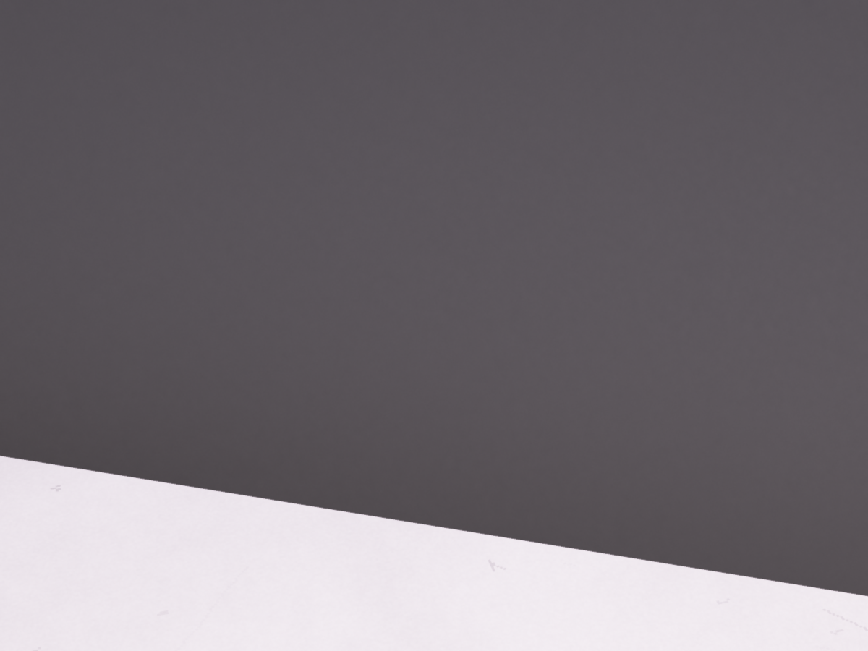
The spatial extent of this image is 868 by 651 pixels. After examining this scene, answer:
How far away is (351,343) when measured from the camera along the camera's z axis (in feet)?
0.828

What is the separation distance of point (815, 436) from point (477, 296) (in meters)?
0.058

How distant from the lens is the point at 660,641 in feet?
0.792

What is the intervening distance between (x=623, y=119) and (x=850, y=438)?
63 mm

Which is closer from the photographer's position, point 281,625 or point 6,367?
point 281,625

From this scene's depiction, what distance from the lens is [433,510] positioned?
266 millimetres

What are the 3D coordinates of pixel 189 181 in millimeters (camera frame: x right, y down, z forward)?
(-40, -23, 245)

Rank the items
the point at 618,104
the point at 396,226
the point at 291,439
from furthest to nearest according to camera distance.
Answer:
1. the point at 291,439
2. the point at 396,226
3. the point at 618,104

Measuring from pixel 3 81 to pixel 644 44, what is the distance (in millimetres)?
104

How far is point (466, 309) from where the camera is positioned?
0.243 meters

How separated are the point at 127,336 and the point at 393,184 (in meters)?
0.061

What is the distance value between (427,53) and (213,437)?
0.086 metres

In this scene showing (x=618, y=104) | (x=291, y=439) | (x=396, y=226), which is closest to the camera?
(x=618, y=104)

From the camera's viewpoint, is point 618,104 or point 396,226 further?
point 396,226

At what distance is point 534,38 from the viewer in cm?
21.7

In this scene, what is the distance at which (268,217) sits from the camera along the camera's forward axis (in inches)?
9.61

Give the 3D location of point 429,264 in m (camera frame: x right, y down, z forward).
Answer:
(-0.001, -0.010, 0.240)

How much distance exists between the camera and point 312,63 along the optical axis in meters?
0.228

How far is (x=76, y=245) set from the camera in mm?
257

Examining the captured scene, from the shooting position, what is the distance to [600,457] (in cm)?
25.0

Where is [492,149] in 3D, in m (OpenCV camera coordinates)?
(0.009, -0.026, 0.227)

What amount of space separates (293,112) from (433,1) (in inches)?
1.18
